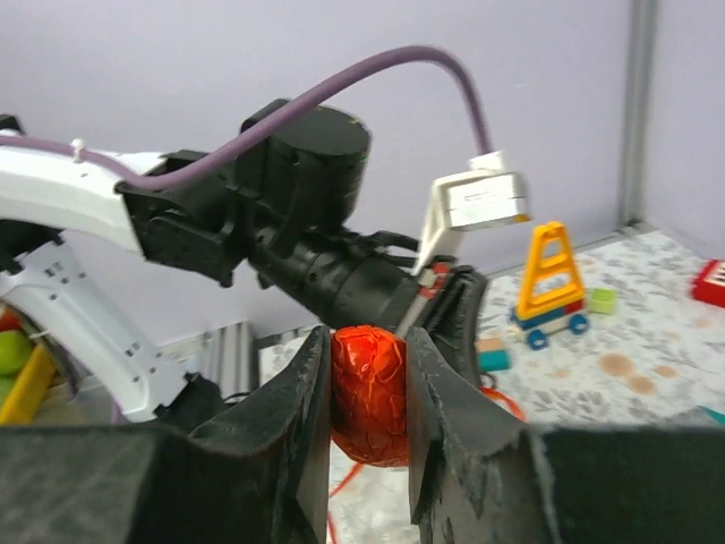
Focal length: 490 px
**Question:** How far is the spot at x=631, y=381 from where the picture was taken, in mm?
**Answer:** ~581 mm

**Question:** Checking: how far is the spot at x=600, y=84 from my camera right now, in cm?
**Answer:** ~76.4 cm

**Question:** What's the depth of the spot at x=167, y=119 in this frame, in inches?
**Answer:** ~26.8 in

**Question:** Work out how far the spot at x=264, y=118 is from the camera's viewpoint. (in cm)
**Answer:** ~25.7 cm

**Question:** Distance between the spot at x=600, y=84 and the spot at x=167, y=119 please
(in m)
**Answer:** ~0.657 m

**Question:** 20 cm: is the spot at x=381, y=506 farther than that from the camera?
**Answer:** Yep

